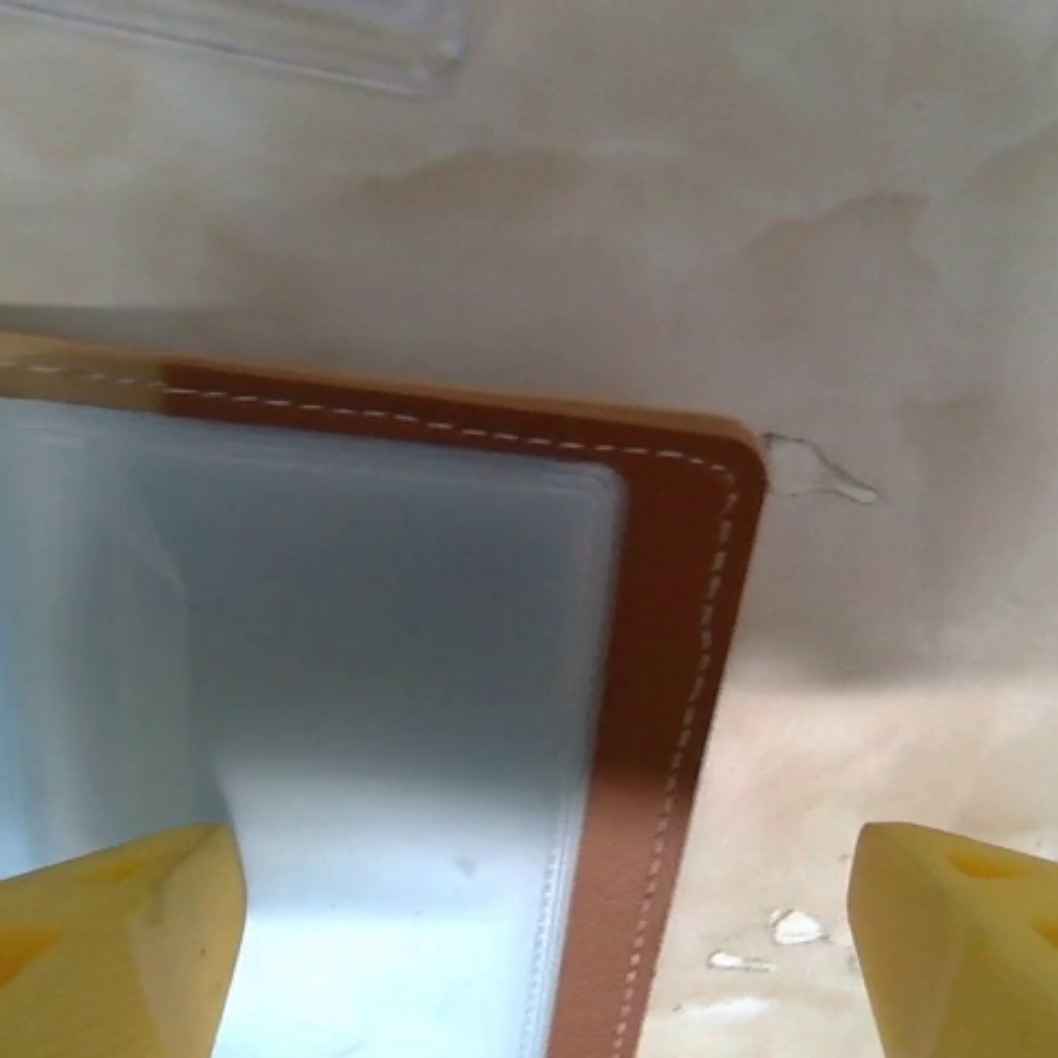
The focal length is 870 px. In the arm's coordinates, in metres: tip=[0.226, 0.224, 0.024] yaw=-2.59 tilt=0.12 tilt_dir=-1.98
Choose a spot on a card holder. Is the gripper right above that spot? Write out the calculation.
Card holder: at (664, 662)
Spot straight below the gripper: (538, 798)
Offset right in the image ≈ 0.015 m
Offset up in the image ≈ 0.018 m
Image right, in the arm's axes = (cos(yaw), sin(yaw)) = (cos(-2.59), sin(-2.59)) = (-0.852, -0.524)
Image up, in the arm's axes = (-sin(yaw), cos(yaw)) = (0.524, -0.852)
Move = offset right * image right + offset up * image up = 0.015 * (-0.852, -0.524) + 0.018 * (0.524, -0.852) = (-0.003, -0.023) m
Target = tip + move = (0.226, 0.224) + (-0.003, -0.023) = (0.223, 0.201) m
Distance to move = sqrt((-0.003)^2 + (-0.023)^2) = 0.023 m
Lined up (within 0.02 m)? 0.023 >= 0.02, so no
